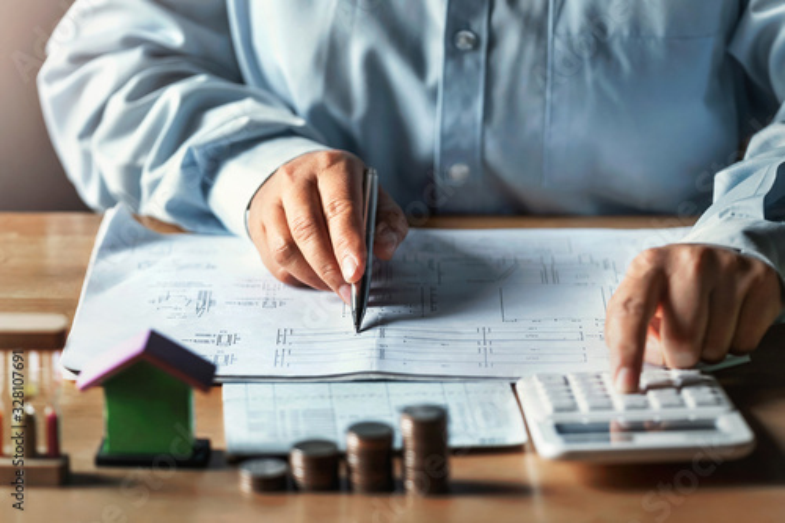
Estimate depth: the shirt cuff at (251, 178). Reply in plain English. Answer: Maybe 129.3 centimetres.
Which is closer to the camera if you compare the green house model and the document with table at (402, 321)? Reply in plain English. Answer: The green house model is nearer.
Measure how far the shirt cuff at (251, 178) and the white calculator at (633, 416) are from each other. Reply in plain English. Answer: Approximately 48.6 centimetres.
